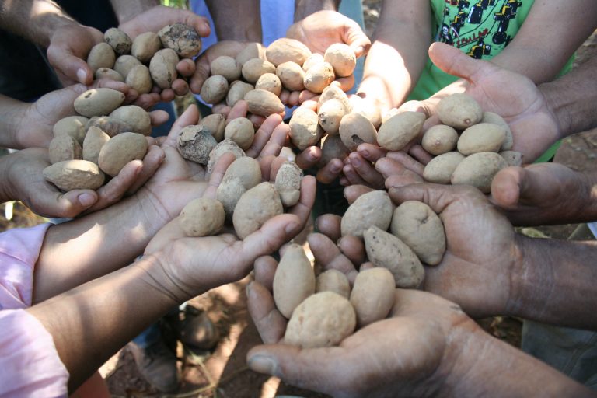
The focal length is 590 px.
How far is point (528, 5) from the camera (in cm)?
116.9
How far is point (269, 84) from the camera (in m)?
1.226
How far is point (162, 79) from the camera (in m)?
1.267
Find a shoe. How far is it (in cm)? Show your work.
Pixel: (157, 365)
Edges: (131, 341), (176, 389)
Span in pixels = sqrt((176 - 131)**2 + (389 - 341)**2) = 66 px
Actual span ~ 15.0 cm
Distance = focal length * actual span / span in pixels = 590 * 15.0 / 66 = 134.1 cm
